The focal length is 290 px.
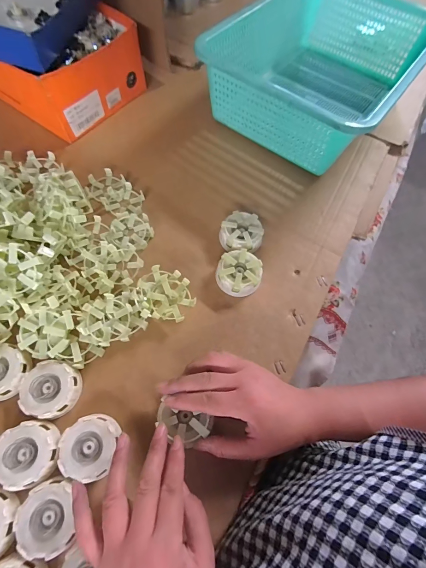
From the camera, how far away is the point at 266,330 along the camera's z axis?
378 mm

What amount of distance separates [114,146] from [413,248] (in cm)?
112.7

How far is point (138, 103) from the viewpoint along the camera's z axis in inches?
21.13

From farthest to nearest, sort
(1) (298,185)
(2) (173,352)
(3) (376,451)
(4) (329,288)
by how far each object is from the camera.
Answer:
(1) (298,185) > (4) (329,288) > (2) (173,352) > (3) (376,451)

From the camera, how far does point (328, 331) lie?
0.391m

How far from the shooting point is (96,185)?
1.495ft

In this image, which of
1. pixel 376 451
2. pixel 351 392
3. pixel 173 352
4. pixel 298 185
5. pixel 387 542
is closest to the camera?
pixel 387 542

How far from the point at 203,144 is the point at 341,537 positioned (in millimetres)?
524

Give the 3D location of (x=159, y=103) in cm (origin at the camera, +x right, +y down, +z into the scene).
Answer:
(-9.8, -33.2, 53.3)

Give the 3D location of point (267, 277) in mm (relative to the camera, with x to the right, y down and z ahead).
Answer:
(77, -9, 406)

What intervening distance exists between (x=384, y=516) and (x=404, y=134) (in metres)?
0.575

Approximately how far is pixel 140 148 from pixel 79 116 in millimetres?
106

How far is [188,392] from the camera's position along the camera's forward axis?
0.294m

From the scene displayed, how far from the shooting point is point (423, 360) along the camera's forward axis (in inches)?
39.15

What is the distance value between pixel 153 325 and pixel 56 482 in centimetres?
18.4

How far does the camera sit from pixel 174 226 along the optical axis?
43.4cm

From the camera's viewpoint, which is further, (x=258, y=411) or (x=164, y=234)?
(x=164, y=234)

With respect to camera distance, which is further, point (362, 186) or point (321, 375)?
point (362, 186)

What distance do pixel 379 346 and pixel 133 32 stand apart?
109.5 cm

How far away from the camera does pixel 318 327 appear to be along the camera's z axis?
1.277ft

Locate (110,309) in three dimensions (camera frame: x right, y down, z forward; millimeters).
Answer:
(-124, 31, 351)

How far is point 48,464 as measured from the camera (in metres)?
0.294

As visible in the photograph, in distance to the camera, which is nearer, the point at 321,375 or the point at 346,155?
the point at 321,375
